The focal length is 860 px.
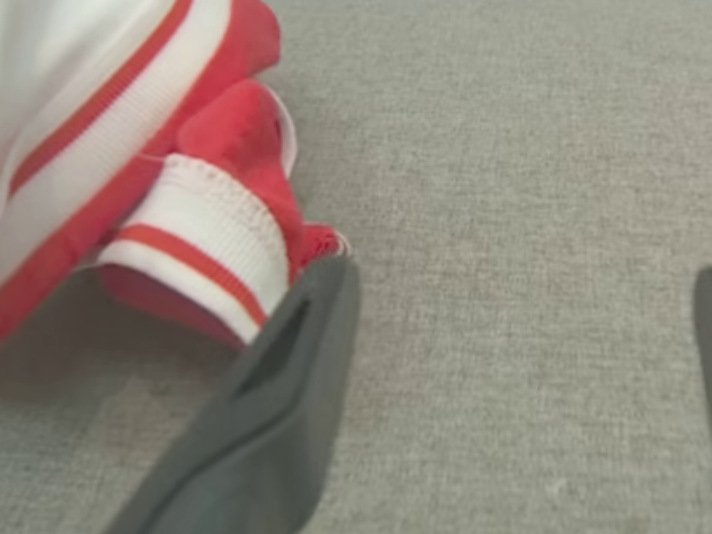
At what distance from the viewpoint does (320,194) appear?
0.777 feet

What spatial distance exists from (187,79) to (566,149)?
11.0 cm

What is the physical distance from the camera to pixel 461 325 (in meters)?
0.192

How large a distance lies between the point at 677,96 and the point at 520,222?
0.265ft

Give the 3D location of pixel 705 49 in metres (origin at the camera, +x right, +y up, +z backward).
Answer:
(0.120, 0.076, -0.277)

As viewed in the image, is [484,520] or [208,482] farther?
[484,520]

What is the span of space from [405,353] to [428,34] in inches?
6.32

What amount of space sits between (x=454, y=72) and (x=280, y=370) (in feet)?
0.687

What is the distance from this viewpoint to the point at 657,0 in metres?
0.320

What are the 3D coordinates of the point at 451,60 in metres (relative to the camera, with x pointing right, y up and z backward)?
(0.032, 0.071, -0.289)

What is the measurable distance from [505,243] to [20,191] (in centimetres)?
10.7

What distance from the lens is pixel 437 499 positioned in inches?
6.37

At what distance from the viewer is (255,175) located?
0.180 meters

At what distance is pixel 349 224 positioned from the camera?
225mm

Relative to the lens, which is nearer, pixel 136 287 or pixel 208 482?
pixel 208 482

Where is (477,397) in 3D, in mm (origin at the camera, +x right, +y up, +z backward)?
(25, -27, -177)

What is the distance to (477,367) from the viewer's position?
0.597 ft

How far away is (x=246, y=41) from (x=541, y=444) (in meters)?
0.110

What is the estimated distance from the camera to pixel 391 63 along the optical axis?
291 mm

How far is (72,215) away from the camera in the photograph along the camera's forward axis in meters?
0.165
